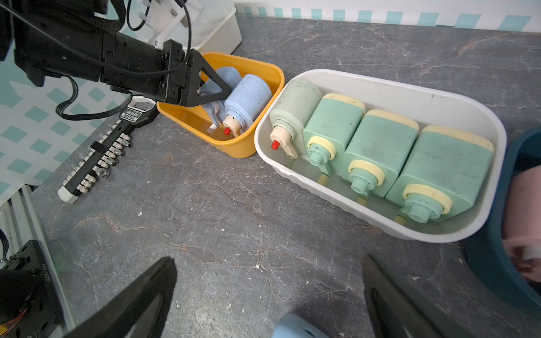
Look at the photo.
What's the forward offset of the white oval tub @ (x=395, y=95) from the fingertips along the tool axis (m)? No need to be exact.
roughly 0.20 metres

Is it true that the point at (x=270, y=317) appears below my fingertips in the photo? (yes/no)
yes

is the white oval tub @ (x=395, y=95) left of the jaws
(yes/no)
no

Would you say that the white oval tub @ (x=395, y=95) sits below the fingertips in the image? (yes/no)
no

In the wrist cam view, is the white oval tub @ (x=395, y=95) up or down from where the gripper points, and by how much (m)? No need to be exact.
up 0.05 metres

